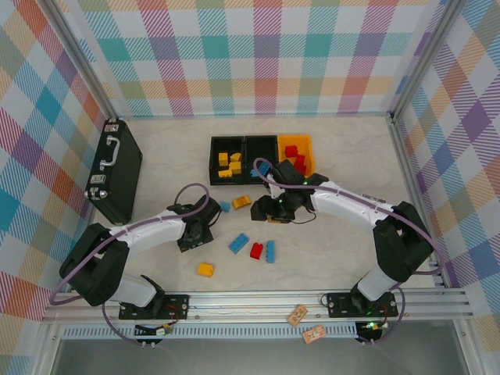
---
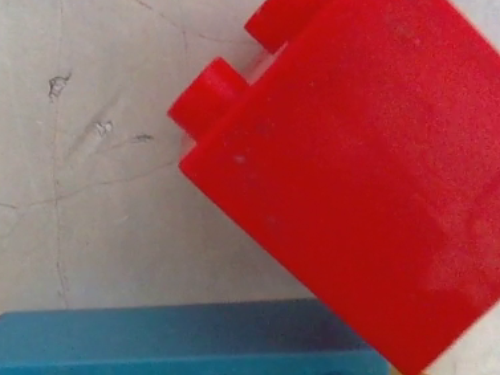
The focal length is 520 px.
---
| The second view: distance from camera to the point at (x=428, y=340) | 6 cm. |
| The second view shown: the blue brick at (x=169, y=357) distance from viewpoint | 7 cm. |
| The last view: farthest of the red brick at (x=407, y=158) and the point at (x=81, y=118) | The point at (x=81, y=118). |
